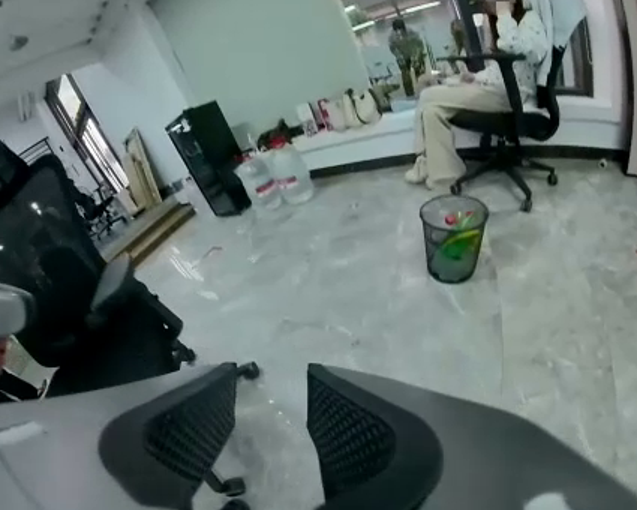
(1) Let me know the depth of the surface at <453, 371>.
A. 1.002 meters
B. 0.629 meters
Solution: B
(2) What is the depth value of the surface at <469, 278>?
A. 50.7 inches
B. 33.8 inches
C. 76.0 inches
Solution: B
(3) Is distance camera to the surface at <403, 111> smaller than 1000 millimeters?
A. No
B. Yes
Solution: A
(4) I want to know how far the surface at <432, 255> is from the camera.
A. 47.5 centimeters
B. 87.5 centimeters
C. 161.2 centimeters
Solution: B
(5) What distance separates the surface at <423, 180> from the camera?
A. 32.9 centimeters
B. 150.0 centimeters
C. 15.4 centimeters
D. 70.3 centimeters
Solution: B
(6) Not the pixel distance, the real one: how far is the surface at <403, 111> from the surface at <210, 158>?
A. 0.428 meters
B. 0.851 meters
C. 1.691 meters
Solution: C
